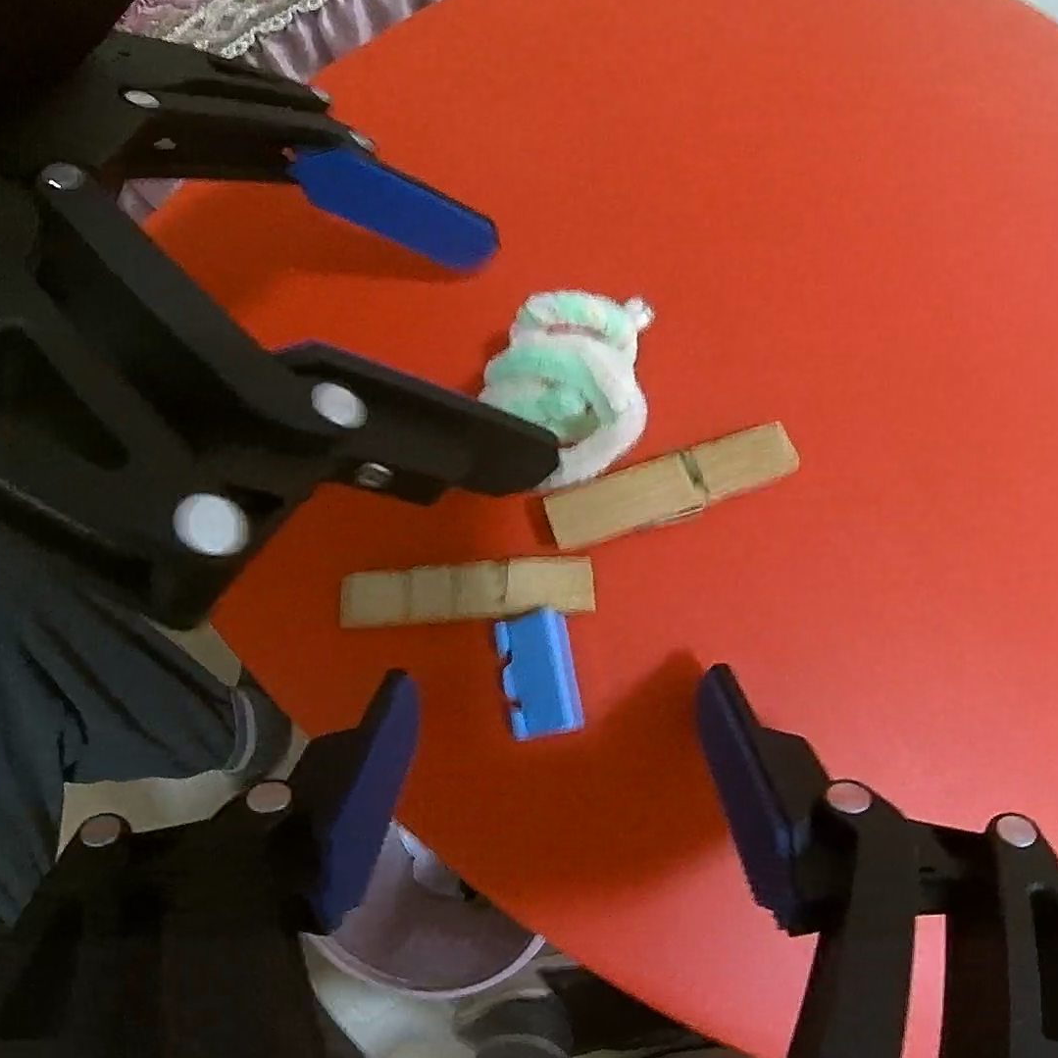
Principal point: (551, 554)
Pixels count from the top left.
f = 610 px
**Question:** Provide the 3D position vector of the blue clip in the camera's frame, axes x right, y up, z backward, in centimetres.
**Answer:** (-0.3, -2.9, -12.3)

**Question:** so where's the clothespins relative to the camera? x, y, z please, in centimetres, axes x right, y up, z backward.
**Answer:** (-1.9, -1.3, -13.2)

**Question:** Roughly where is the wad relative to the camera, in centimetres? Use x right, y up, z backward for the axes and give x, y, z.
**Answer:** (0.4, 3.1, -11.6)

